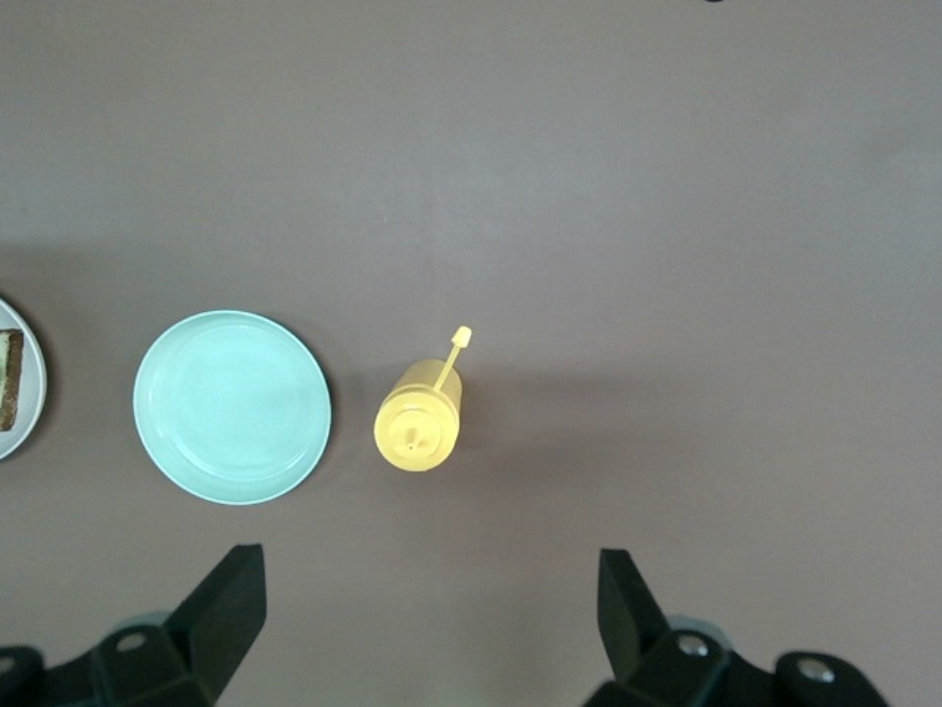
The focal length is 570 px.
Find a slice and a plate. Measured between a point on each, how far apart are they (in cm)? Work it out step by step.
Slice: pixel (11, 338), depth ≈ 56.7 cm
Plate: pixel (230, 391), depth ≈ 57.9 cm
Gap across the image ≈ 22.4 cm
Depth gap = 57.9 − 56.7 = 1.2 cm
Total distance = √(gap across the image² + depth gap²) = √(22.4² + 1.2²) = 22.4 cm
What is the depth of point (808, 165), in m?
0.549
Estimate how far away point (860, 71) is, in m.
0.537
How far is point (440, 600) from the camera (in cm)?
61.7
